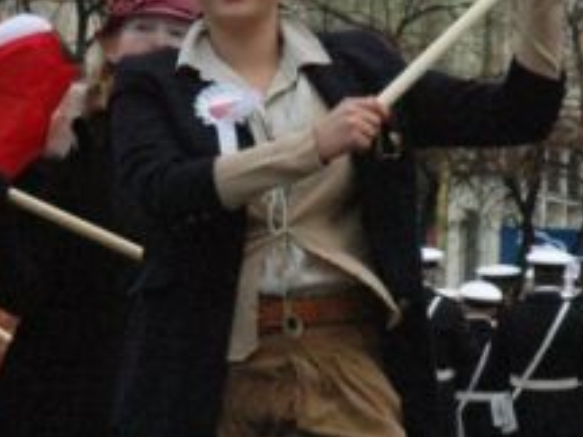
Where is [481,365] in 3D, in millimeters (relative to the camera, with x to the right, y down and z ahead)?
(1242, 960, 24856)

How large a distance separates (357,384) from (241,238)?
0.33 meters

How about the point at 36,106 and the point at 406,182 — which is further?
the point at 36,106

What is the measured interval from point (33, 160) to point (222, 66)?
146 cm

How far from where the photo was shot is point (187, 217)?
6.58 m

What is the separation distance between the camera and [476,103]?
674 cm

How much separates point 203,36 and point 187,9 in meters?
0.93

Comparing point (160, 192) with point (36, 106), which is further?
point (36, 106)

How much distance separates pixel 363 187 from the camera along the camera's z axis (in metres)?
6.68

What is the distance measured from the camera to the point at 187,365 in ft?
21.8

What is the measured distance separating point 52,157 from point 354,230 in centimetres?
159

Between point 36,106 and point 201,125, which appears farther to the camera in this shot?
point 36,106

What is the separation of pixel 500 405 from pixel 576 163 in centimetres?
2706

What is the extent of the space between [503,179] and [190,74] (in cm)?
4345

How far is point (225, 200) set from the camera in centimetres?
649

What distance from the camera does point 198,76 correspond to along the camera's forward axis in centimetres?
686

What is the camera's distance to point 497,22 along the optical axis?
4946 cm

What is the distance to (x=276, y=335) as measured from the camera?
21.8ft

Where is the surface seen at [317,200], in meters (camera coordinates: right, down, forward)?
(0.04, -0.03, 6.67)

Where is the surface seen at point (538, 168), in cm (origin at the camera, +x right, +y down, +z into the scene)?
(317, -64, 4887)

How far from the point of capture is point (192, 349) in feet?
21.8
